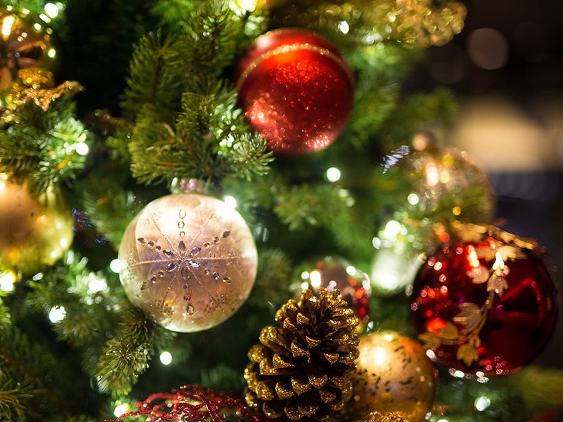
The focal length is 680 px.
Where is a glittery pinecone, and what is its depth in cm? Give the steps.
Location: (305, 359)
Edges: (272, 417), (339, 294)
Size in the image = sqrt((339 - 272)**2 + (417 - 294)**2) = 140 px
Real size ~ 7.2 cm
Depth = focal length * real size / size in the image = 680 * 7.2 / 140 = 35.0 cm
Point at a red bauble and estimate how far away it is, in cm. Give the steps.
Location: (485, 301)
Edges: (473, 374), (497, 229)
Size in the image = sqrt((497 - 473)**2 + (374 - 229)**2) = 147 px
Real size ~ 8.5 cm
Depth = focal length * real size / size in the image = 680 * 8.5 / 147 = 39.3 cm
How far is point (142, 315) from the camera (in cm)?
37.2
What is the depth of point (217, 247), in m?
0.353
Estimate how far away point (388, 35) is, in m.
0.453
